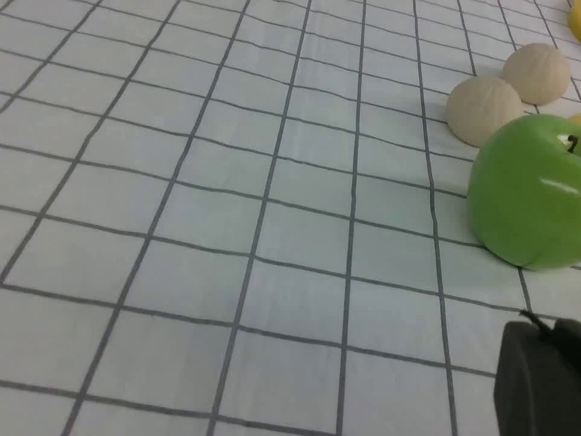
Q1. Estimate the distance from the camera to pixel 131,205. I need it in centimeters. No need to be exact.
A1. 27

Q2. Which one is closer up, pixel 301,384 or pixel 262,265?
A2. pixel 301,384

Q3. Distance of pixel 68,134 from camera < 40 centimeters?
A3. yes

Q4. Camera-to-pixel 158,280 range? I need it in centimeters. No need to be exact.
A4. 24

